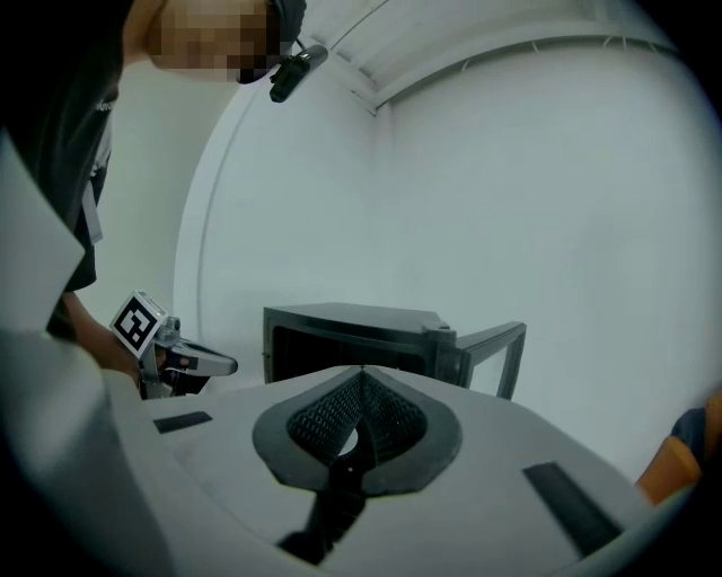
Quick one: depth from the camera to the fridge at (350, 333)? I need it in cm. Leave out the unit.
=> 26.8
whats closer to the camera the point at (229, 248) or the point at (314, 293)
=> point at (229, 248)
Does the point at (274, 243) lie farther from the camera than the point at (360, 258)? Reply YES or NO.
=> NO
